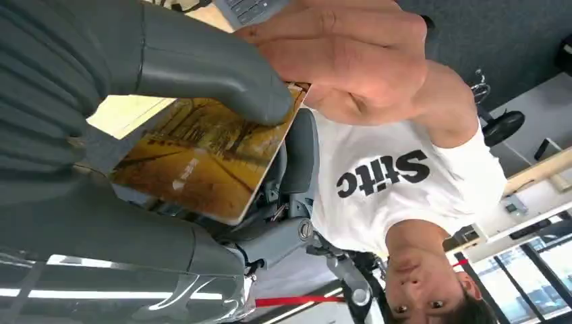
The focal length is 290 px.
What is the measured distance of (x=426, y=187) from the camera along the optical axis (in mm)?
754

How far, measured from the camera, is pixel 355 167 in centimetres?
83.4

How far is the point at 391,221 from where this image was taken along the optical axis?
0.779m

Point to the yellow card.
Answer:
(202,163)

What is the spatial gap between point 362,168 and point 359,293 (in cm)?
101.7

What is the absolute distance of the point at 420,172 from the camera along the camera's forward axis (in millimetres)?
764

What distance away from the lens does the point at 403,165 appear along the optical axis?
30.76 inches

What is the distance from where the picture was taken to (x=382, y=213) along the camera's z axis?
78.7cm

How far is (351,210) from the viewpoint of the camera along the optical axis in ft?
2.750

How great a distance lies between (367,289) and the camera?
1566 millimetres

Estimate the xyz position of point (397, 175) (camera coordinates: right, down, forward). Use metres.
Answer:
(0.300, 0.029, 0.785)

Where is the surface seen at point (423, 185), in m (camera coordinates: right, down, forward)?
(0.356, 0.057, 0.757)
